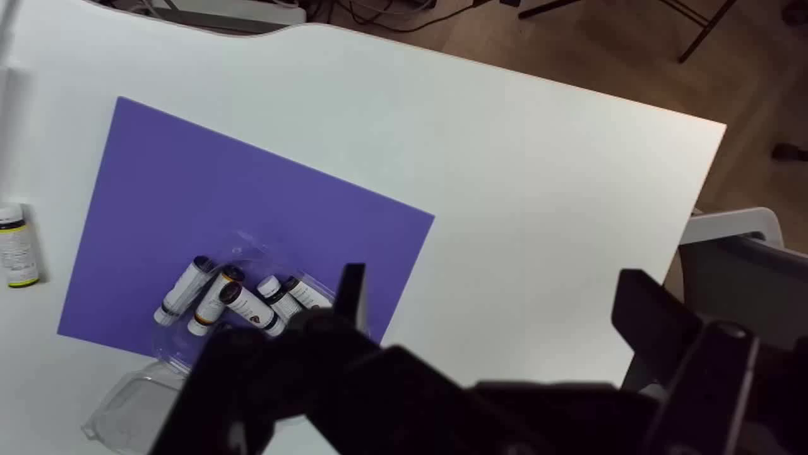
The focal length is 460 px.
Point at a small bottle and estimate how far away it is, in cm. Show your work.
Location: (17, 260)
Edges: (7, 205), (22, 286)
Apparent size = √((22 - 7)² + (286 - 205)²) = 82 px
True size ≈ 7.8 cm
Depth = focal length × true size / apparent size = 460 × 7.8 / 82 = 43.8 cm
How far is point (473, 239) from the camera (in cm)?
53.2
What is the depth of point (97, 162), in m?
0.438
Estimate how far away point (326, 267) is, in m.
0.508
